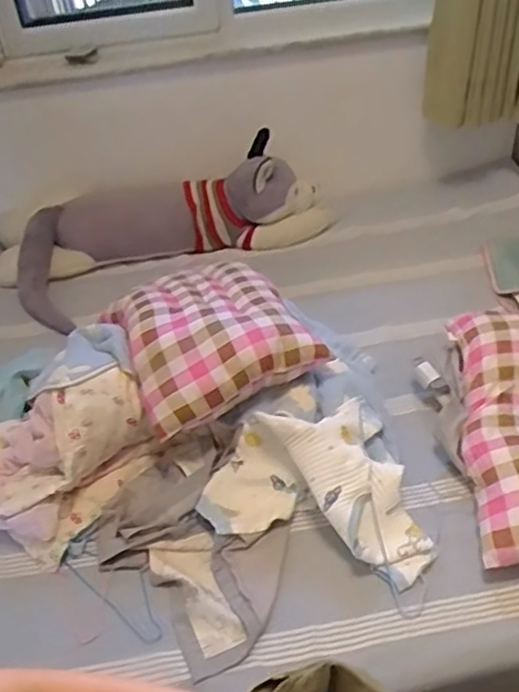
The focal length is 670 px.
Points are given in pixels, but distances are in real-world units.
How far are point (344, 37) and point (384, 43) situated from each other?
4.39 inches

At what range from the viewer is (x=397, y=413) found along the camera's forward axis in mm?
1441

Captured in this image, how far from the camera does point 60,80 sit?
1.87m

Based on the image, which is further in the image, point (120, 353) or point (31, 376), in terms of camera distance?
point (31, 376)

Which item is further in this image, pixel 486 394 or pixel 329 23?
pixel 329 23

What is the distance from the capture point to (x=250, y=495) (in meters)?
1.23

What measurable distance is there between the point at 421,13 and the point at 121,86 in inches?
33.40

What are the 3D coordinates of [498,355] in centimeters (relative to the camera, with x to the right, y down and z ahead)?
(47.7, 2.0, 133.6)

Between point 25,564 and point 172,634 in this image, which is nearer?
point 172,634

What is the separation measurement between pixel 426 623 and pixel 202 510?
42.9 centimetres

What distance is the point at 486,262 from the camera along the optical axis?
1752 millimetres

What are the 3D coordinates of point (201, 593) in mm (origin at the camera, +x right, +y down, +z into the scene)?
(-97, 413, 1096)

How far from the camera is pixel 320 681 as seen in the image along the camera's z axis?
1.777 feet

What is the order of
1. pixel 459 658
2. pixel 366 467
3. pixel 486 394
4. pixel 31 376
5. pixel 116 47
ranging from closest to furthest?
pixel 459 658 < pixel 366 467 < pixel 486 394 < pixel 31 376 < pixel 116 47

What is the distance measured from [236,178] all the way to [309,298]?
1.349 ft

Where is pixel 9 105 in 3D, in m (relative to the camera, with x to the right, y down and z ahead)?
(-0.642, -0.616, 1.783)

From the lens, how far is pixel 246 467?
1.25m

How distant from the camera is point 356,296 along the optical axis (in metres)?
1.77

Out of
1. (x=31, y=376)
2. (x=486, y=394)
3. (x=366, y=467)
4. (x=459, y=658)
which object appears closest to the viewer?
(x=459, y=658)

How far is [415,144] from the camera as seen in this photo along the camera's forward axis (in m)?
2.02

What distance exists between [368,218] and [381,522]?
42.88 inches

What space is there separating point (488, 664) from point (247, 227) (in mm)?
1277

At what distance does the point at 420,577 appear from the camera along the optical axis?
1.10 meters
